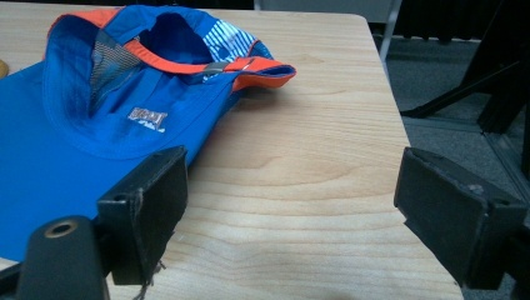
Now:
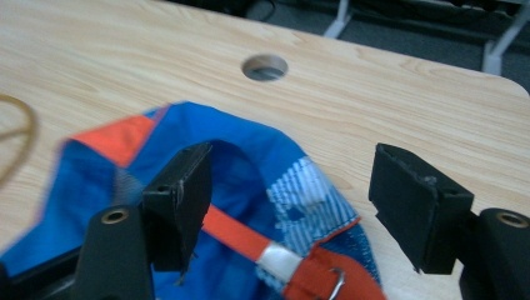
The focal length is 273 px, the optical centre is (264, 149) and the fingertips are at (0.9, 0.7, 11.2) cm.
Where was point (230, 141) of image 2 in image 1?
[174, 13]
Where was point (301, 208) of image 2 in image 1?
[225, 43]
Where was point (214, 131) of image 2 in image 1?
[162, 10]
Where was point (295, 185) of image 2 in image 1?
[219, 31]
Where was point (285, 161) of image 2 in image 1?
[211, 22]
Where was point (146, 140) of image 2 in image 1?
[115, 16]
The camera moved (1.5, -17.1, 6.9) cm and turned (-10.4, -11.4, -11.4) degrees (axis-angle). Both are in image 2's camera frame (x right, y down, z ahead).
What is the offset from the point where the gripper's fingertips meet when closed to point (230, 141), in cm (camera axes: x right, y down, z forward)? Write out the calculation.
In image 1: (174, 13)
Lens distortion: small
With the camera's turn undone = (174, 13) rotated by (10.4, 11.4, 11.4) degrees = (260, -60)
Shift in y = -60 - 141 = -201 px
Pixels from centre = -60 - 149 = -209 px
Depth = (focal length * move down - pixels from centre * move ahead) / shift = (273 * (-17.1) - (-209) * 6.9) / (-201) = (-4668.3 - (-1442.1)) / (-201) = -3226.2 / (-201) = 16.1 cm
Right of the camera = (x - centre x) * depth / focal length = (230 - 264) * 16.1 / 273 = -2.0 cm
Down from the camera = (y - centre y) * depth / focal length = (141 - 149) * 16.1 / 273 = -0.5 cm
Offset = (right, down, depth) - fingertips = (-2.0, -0.5, 16.1) - (0.9, 0.7, 11.2) = (-2.9, -1.2, 4.9) cm
Between the fingers? no
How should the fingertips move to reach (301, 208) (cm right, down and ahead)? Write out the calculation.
In image 1: (225, 43)
Lens distortion: small
With the camera's turn undone = (225, 43) rotated by (10.4, 11.4, 11.4) degrees = (307, -20)
Shift in y = -20 - 208 = -228 px
Pixels from centre = -20 - 149 = -169 px
Depth = (focal length * move down - pixels from centre * move ahead) / shift = (273 * (-17.1) - (-169) * 6.9) / (-228) = (-4668.3 - (-1166.1)) / (-228) = -3502.2 / (-228) = 15.4 cm
Right of the camera = (x - centre x) * depth / focal length = (301 - 264) * 15.4 / 273 = 2.1 cm
Down from the camera = (y - centre y) * depth / focal length = (208 - 149) * 15.4 / 273 = 3.3 cm
Offset = (right, down, depth) - fingertips = (2.1, 3.3, 15.4) - (0.9, 0.7, 11.2) = (1.2, 2.6, 4.2) cm
Between the fingers? no
